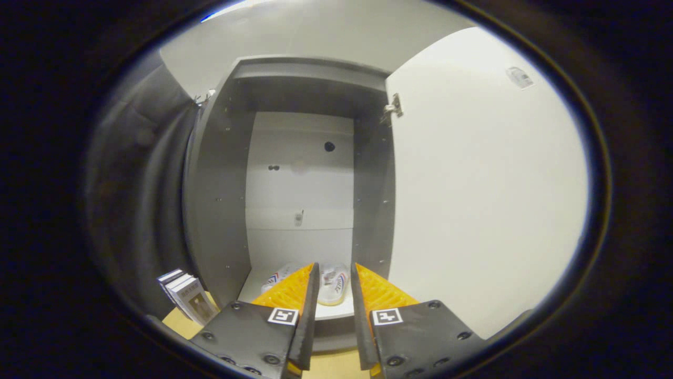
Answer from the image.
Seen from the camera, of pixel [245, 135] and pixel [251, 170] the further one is pixel [251, 170].
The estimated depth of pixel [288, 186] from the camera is 51.9 centimetres.
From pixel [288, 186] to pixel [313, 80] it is 35.7 centimetres.
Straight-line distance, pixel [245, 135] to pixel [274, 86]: 18.4 centimetres.
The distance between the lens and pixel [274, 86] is 29.8 centimetres.
